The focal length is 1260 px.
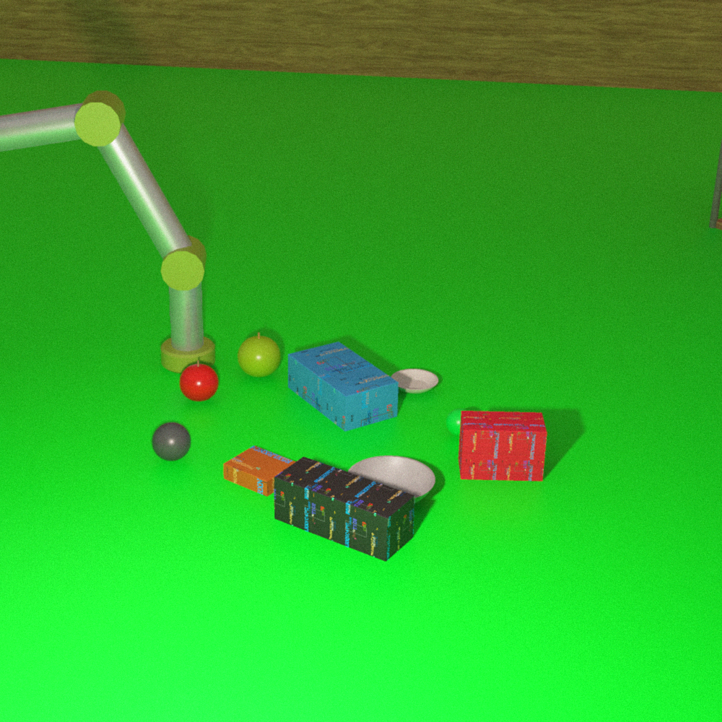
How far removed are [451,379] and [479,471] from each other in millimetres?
329

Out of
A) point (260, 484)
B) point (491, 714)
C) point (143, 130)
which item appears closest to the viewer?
point (491, 714)

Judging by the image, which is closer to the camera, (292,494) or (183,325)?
(292,494)

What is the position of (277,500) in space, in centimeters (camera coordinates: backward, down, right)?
(-170.2, 18.8, -11.2)

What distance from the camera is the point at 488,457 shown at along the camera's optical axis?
1807 mm

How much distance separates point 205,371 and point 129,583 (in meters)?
0.502

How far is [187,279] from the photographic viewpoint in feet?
6.726

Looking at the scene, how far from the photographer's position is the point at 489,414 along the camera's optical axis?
1.832 meters

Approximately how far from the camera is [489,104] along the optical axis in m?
3.836

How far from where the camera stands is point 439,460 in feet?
6.145

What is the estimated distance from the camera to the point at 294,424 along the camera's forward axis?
1.963 metres

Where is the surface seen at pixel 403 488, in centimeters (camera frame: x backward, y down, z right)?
(-179.0, 18.0, 6.0)

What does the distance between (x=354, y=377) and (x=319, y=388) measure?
5.7 centimetres

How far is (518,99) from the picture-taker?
12.771 ft

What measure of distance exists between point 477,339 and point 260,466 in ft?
2.027

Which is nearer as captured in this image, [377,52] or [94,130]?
[94,130]

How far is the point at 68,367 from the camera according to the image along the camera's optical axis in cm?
213.0

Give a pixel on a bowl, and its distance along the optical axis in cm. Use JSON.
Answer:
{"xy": [415, 380], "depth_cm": 210.2}
